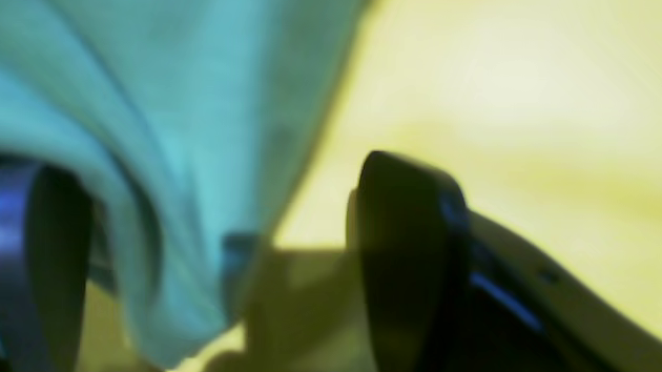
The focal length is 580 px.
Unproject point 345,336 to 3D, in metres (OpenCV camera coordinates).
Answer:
(0.004, 0.041, 0.160)

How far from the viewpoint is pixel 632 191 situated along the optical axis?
0.568 feet

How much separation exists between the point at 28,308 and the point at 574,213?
144 mm

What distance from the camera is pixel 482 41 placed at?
167 millimetres

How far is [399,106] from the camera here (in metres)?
0.163

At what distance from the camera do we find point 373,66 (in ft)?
0.532

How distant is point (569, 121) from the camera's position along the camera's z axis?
0.560 ft

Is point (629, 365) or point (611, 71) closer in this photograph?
point (629, 365)

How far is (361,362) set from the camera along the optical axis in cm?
16.2

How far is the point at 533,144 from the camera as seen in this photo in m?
0.170

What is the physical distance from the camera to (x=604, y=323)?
7.5cm

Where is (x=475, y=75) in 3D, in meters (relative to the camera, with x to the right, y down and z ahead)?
(0.038, -0.030, 0.167)

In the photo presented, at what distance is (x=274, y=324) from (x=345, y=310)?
19 millimetres

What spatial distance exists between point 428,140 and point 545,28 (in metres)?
0.043

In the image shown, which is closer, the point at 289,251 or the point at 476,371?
the point at 476,371

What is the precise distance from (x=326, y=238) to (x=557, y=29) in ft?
0.272
